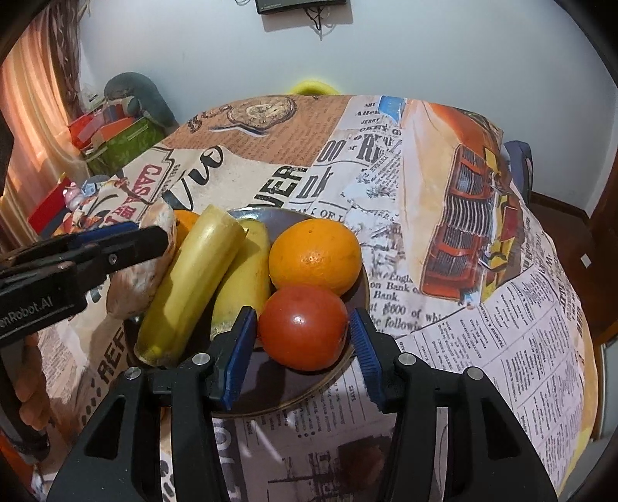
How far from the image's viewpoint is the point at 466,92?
72.9 centimetres

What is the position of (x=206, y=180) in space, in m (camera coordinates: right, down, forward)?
(-0.130, -0.102, 0.297)

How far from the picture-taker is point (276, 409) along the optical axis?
107 millimetres

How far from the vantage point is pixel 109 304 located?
0.135 m

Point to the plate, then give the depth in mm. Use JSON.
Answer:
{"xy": [295, 398], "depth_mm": 111}

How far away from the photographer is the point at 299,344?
0.105 m

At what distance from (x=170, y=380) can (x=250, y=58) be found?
4.354 ft

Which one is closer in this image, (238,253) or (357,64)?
(238,253)

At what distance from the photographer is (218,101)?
108.7 cm

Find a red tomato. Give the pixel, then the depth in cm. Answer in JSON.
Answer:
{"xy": [303, 328], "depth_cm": 10.6}

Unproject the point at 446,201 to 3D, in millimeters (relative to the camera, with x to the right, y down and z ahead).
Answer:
(152, -57, 213)

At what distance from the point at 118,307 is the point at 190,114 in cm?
148.0

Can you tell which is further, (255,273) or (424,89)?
(424,89)

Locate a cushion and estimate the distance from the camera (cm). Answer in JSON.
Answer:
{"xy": [143, 89], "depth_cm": 90.5}

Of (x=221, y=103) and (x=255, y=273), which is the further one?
(x=221, y=103)

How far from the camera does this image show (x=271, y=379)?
0.128 m

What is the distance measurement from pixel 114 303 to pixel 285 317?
0.130 meters

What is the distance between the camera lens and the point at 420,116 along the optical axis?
0.993ft

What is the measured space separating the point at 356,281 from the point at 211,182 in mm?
241

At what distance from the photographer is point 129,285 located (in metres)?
0.125

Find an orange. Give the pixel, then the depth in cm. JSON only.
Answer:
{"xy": [315, 257], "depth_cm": 14.4}
